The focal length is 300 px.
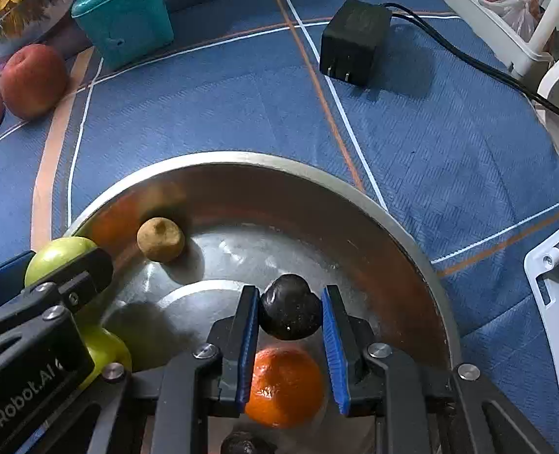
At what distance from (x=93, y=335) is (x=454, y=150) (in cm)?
25.1

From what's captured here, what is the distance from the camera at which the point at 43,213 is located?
0.18 metres

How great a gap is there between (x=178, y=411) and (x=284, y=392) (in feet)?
0.22

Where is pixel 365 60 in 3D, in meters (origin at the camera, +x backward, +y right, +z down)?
(-0.175, 0.058, -0.112)

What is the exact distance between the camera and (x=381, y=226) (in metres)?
0.13

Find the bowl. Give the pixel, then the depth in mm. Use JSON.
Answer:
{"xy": [386, 219], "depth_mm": 133}

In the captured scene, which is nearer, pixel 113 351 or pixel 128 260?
pixel 113 351

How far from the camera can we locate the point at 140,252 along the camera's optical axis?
0.17m

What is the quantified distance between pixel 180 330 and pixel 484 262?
0.19m

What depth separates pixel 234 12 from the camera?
24.2cm

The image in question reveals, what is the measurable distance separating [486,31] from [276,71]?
29.5 cm

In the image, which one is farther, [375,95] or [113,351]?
[375,95]

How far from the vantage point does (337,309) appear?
0.10m

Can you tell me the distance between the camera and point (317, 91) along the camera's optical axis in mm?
199

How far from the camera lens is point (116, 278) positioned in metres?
0.16

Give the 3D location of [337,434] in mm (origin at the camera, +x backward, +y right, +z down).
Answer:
(-132, 30, 113)

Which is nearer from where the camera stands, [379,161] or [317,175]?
[317,175]

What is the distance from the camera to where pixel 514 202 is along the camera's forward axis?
0.16 m
